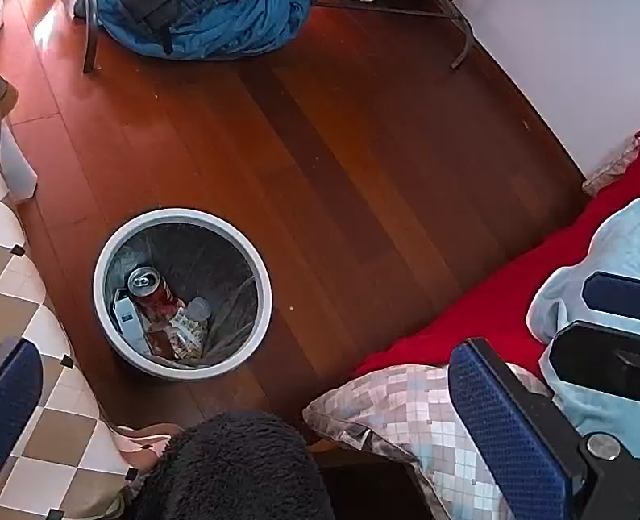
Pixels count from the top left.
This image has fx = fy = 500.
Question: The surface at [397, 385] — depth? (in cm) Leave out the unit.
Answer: 61.3

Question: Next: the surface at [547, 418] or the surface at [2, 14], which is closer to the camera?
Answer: surface at [547, 418]

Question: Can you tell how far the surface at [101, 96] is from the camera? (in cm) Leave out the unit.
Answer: 103.3

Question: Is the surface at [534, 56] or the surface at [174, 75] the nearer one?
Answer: surface at [174, 75]

